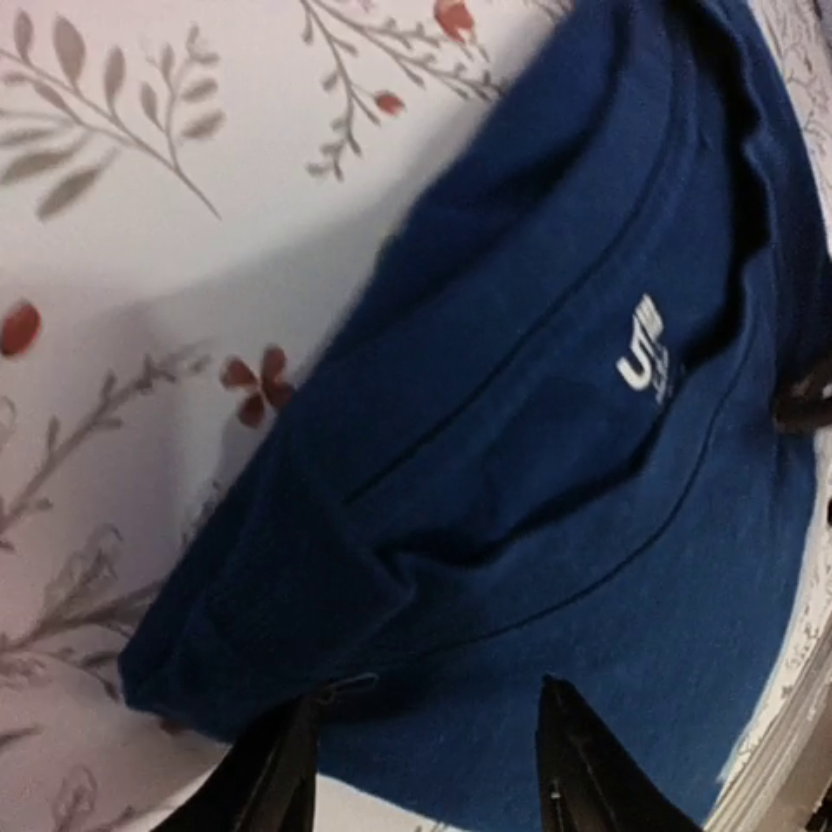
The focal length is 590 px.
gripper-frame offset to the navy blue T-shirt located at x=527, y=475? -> right by 2.0 centimetres, up by 2.4 centimetres and forward by 3.9 centimetres
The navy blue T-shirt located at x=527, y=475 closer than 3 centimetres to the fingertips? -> no
